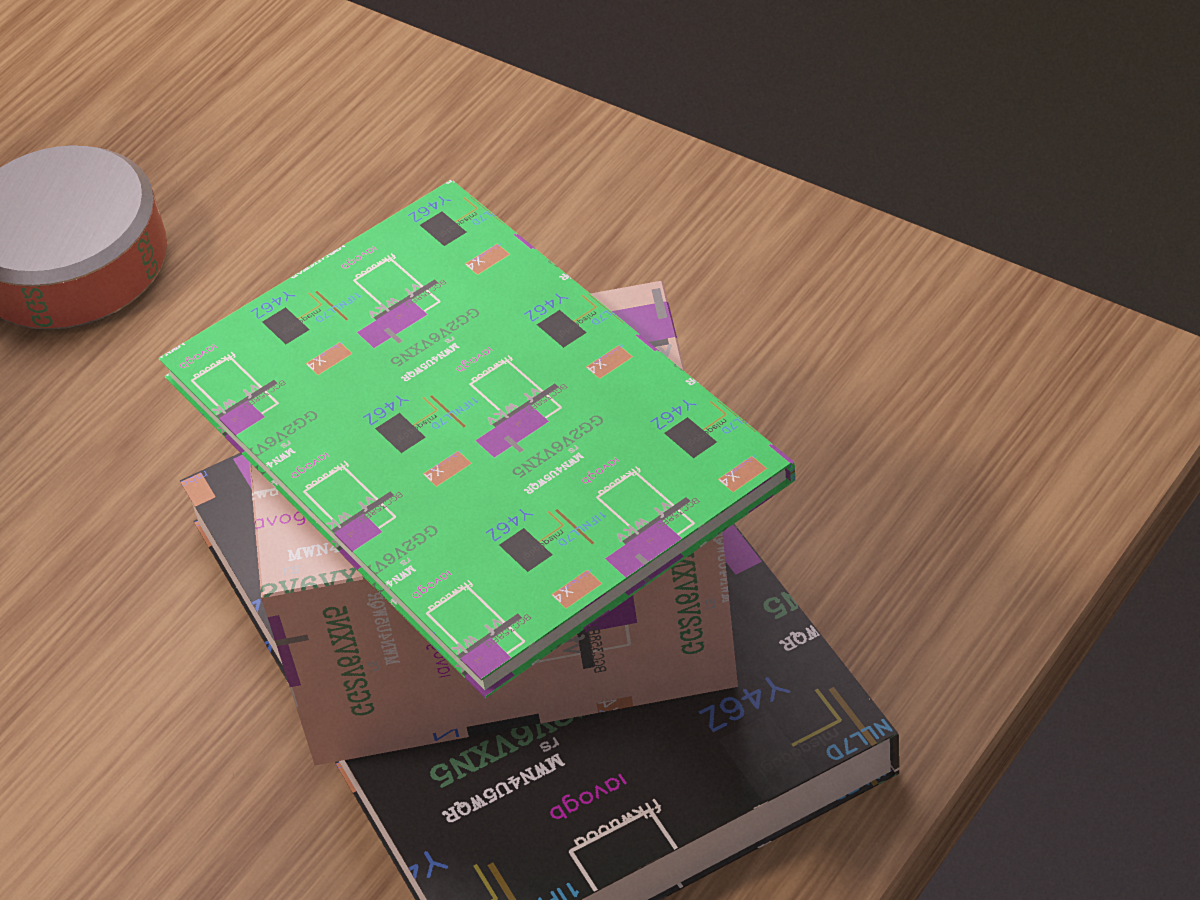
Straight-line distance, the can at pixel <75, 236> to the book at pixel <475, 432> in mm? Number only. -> 302
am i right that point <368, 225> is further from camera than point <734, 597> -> Yes.
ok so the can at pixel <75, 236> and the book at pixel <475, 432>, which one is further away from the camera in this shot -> can
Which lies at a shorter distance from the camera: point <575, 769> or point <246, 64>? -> point <575, 769>
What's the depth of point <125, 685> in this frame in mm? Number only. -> 984
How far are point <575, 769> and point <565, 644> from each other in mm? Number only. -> 48
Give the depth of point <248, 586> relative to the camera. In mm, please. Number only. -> 976
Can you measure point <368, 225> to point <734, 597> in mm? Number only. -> 283
